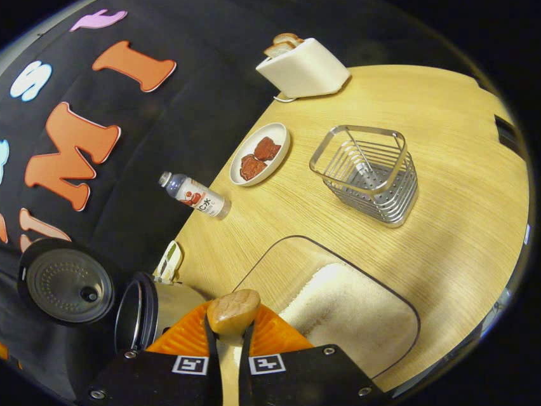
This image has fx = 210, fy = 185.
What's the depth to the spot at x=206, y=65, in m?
0.544m
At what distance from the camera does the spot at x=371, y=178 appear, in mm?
262mm
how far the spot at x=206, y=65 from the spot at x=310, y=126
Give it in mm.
471mm
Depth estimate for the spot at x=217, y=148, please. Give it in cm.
70.6cm
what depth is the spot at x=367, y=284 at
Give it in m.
0.198m
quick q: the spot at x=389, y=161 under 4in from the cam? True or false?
false
